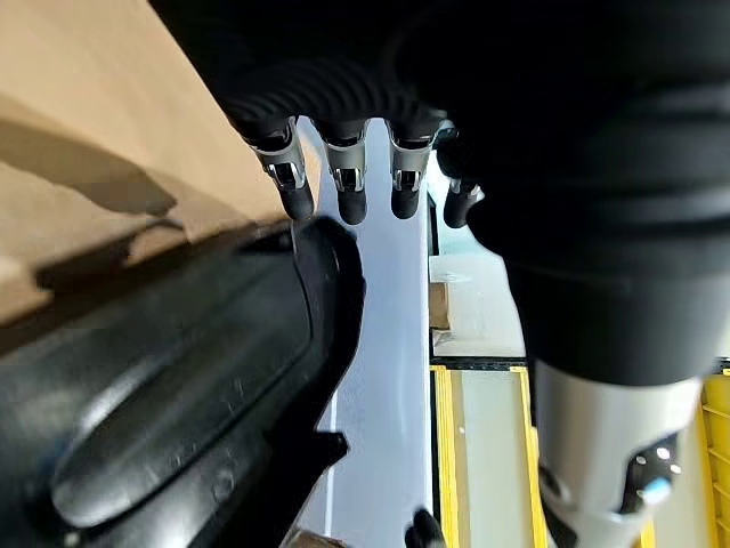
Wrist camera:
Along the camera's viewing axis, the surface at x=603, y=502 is 7cm out.
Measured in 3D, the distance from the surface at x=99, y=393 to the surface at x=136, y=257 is 6cm.
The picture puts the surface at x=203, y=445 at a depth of 19cm.
